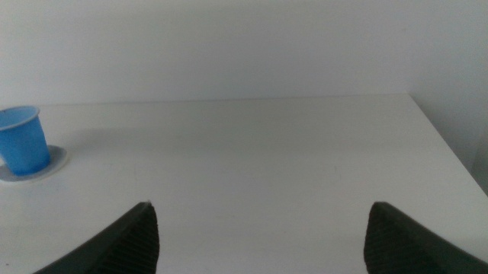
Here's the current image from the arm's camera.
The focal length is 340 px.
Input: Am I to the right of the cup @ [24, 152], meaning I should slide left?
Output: yes
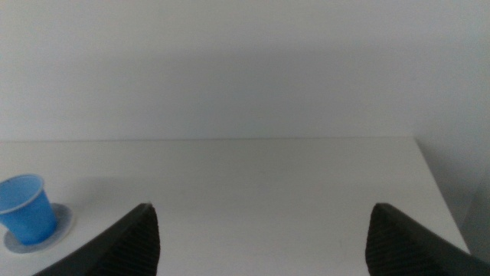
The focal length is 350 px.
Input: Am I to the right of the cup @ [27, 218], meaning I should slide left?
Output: yes
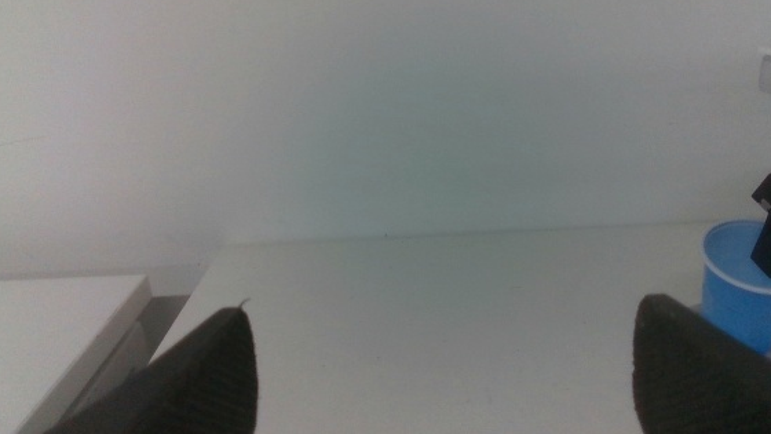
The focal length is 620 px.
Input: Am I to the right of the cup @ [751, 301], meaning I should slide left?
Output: no
